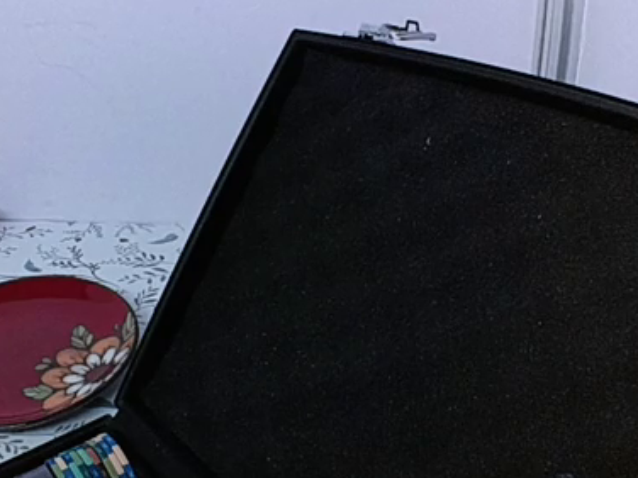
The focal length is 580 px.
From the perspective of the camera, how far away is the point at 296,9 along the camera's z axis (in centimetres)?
43.8

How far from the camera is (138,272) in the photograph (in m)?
0.45

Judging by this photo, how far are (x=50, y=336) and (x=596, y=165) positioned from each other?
33.6 centimetres

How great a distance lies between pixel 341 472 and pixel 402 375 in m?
0.04

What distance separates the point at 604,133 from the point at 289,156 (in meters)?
0.13

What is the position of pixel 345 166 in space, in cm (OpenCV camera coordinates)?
(1.1, -2.9, 22.9)

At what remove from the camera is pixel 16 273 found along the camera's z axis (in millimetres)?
432

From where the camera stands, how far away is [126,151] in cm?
49.0

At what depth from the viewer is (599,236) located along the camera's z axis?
0.547 ft

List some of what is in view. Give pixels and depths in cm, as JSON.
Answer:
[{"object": "plate", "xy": [17, 350], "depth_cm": 33.7}]

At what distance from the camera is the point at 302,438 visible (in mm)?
209

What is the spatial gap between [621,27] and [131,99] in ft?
1.30

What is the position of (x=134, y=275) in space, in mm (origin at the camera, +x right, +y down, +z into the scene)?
(-145, 29, 440)

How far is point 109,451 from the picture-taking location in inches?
8.95

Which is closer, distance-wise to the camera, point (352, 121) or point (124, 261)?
point (352, 121)

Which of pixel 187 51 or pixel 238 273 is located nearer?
pixel 238 273

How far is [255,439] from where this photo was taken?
0.22m
